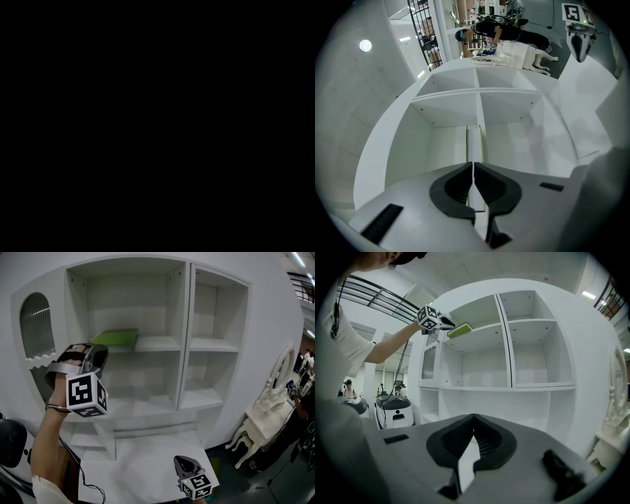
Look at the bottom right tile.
what depth is point 437,321 at
[meters] -> 0.249 m
what depth is the book seen at 459,329 at
[meters] -> 0.381 m
Point 465,446 or point 502,379, farther from camera? -> point 502,379
Work out how far the book seen at 459,329 is from point 445,381. [meters] -> 0.344 m
Estimate how far point 502,379 lies from point 465,446 in the physical scene. [meters] -> 0.498 m
How far back from the lens is point 446,380? [meters] -> 0.506 m
From point 486,407, how far is point 437,321? [meters] -> 0.615 m
